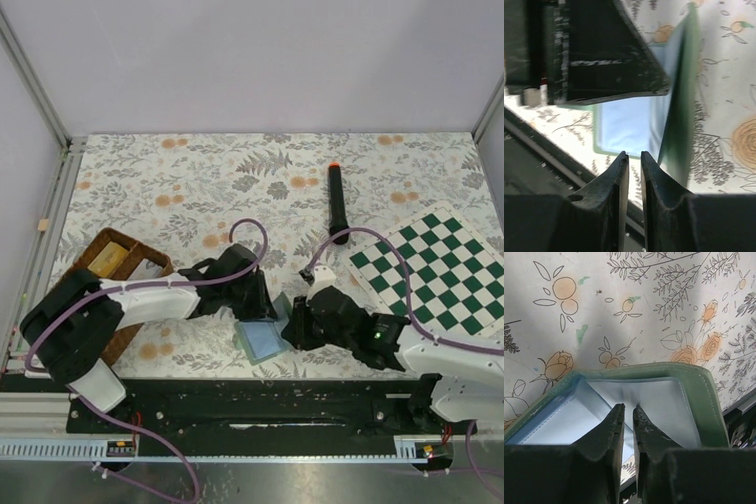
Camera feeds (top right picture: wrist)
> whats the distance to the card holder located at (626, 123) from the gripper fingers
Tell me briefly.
7.3 centimeters in a straight line.
